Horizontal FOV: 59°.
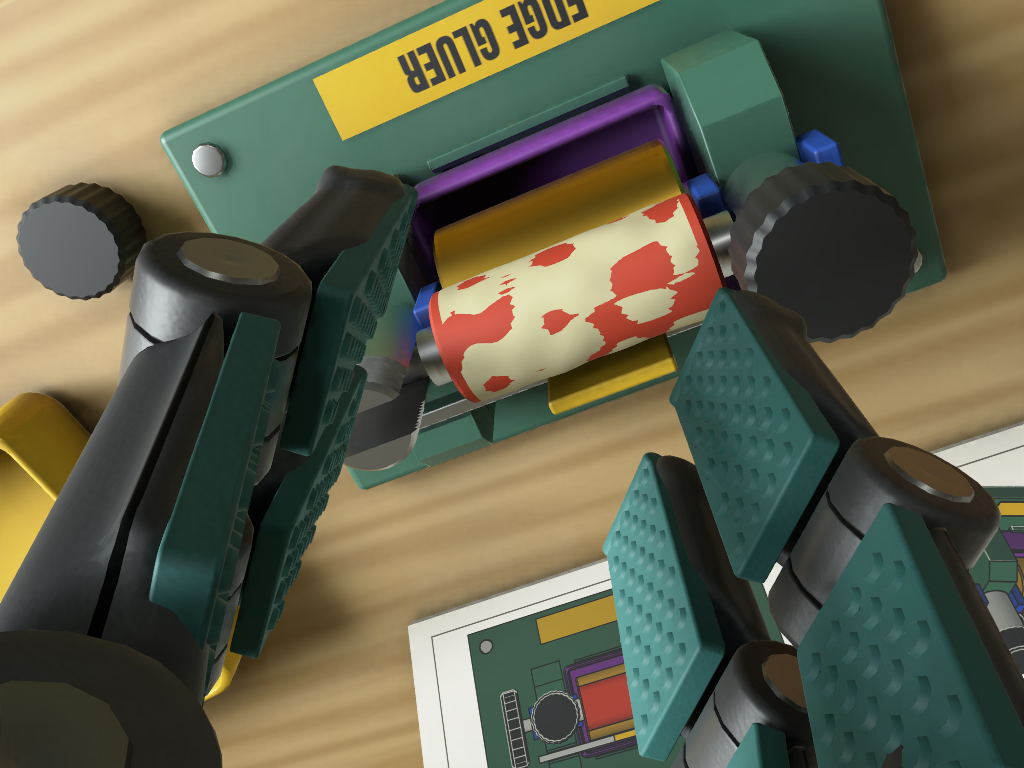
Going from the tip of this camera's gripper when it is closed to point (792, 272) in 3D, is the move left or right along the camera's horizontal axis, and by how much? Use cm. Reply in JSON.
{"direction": "right", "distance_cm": 5.2}

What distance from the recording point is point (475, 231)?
23.2cm

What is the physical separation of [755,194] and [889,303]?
3.3 centimetres

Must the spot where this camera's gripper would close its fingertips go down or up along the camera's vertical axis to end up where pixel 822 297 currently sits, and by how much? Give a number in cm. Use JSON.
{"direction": "up", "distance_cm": 2.4}

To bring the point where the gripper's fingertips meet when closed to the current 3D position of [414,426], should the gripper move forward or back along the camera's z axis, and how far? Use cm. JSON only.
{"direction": "forward", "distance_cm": 6.9}

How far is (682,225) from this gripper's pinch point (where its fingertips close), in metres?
0.085

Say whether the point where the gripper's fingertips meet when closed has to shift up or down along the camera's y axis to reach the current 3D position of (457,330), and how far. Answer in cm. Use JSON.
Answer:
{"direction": "up", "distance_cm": 1.9}

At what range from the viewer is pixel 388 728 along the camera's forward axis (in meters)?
0.373

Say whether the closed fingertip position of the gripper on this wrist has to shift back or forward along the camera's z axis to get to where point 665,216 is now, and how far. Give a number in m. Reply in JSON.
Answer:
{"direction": "forward", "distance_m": 0.068}

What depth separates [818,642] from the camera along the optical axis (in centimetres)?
9.1

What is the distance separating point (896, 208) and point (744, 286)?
30 mm

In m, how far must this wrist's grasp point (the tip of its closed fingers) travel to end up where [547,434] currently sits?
0.185

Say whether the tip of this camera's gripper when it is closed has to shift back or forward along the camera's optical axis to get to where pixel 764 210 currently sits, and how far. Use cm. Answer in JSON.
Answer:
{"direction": "forward", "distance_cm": 4.3}

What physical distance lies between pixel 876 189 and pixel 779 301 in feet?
0.086

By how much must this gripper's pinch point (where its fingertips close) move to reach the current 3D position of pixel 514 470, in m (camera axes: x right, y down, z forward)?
(0.000, 0.023, 0.190)

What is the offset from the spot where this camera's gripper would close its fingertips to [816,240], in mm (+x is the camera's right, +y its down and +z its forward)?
(56, -34, 41)

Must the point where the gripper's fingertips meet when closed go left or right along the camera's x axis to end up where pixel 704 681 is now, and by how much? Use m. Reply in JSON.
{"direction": "right", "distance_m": 0.023}

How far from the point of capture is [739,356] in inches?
4.79

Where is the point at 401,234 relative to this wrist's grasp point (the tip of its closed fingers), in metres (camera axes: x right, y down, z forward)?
(-0.016, -0.028, -0.001)

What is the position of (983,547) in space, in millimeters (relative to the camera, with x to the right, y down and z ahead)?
(47, 16, 90)
